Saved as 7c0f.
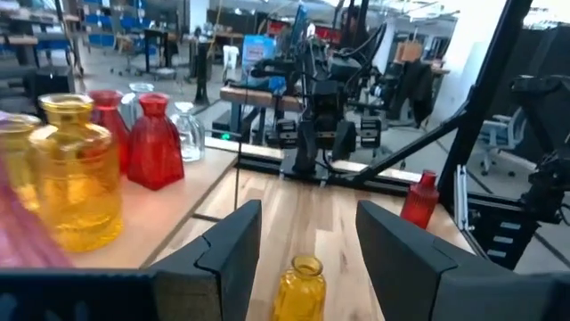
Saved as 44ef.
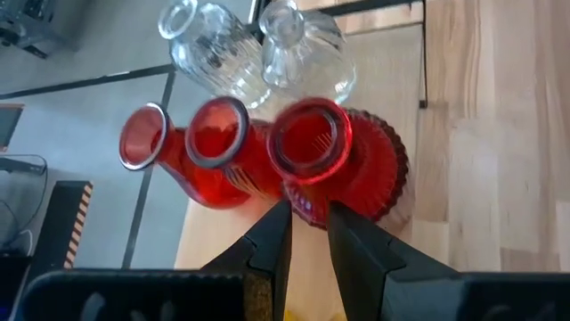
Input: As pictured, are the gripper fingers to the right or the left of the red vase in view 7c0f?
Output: Right.
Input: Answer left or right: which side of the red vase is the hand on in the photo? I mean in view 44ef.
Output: Right.
